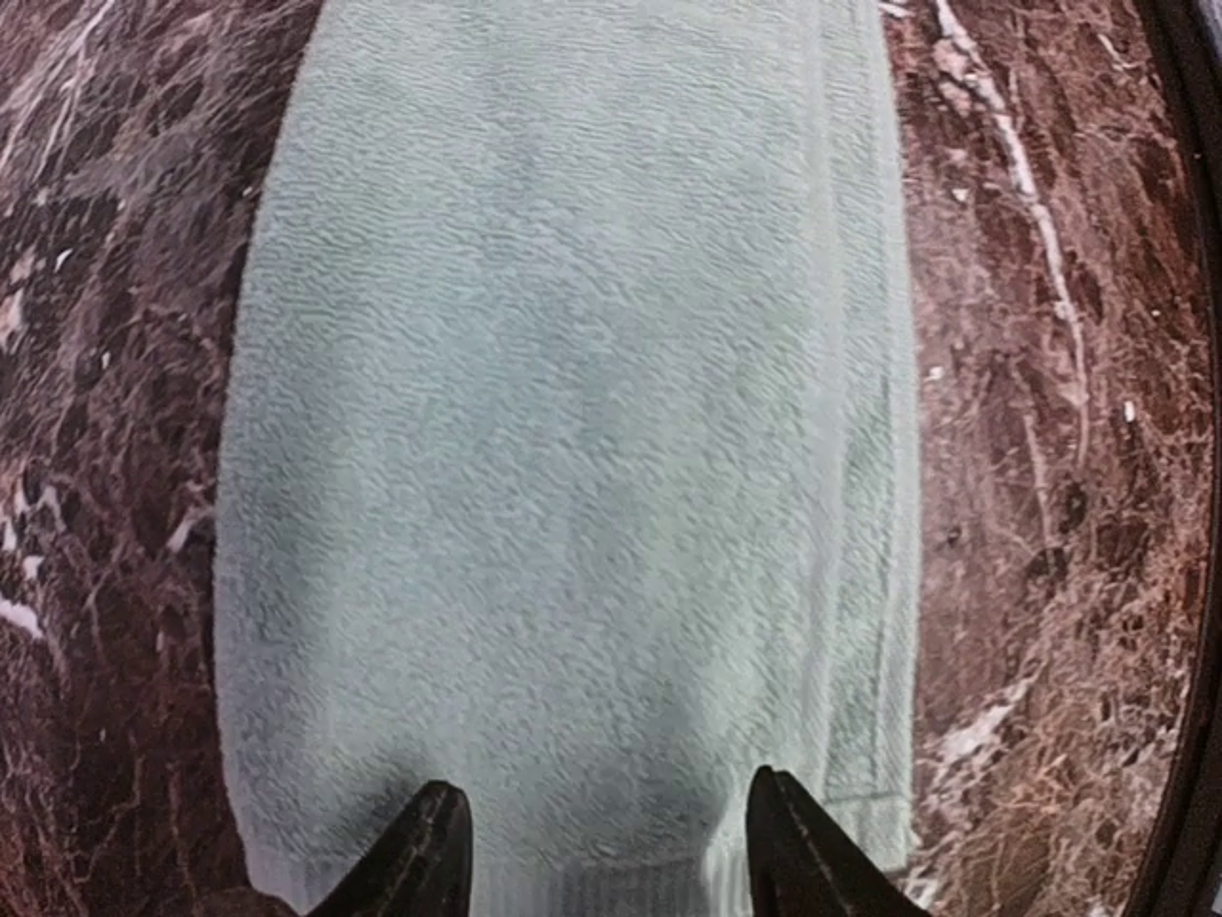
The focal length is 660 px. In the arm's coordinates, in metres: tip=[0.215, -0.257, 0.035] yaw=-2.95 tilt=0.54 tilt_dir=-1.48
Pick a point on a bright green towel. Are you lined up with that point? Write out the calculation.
Bright green towel: at (566, 554)
Spot straight below the gripper: (603, 766)
Gap right in the picture: about -0.007 m
Gap up in the picture: about 0.040 m
Picture right, in the arm's axes = (cos(yaw), sin(yaw)) = (cos(-2.95), sin(-2.95)) = (-0.982, -0.190)
Picture up, in the arm's axes = (-sin(yaw), cos(yaw)) = (0.190, -0.982)
Move = gap right * picture right + gap up * picture up = -0.007 * (-0.982, -0.190) + 0.040 * (0.190, -0.982) = (0.014, -0.038) m
Target = tip + move = (0.215, -0.257) + (0.014, -0.038) = (0.229, -0.295) m
Distance to move = sqrt(0.014^2 + (-0.038)^2) = 0.040 m
Lined up (within 0.02 m)? 0.040 >= 0.02, so no
